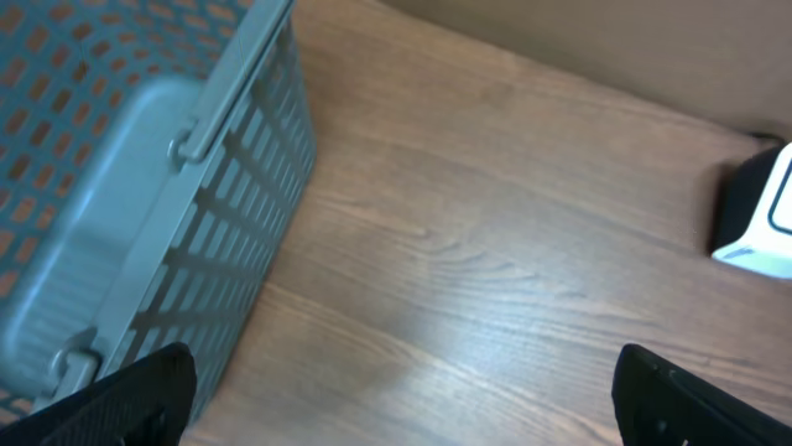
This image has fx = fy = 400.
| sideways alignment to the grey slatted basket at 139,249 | left 11.4 centimetres |
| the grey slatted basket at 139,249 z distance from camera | 17.7 centimetres |
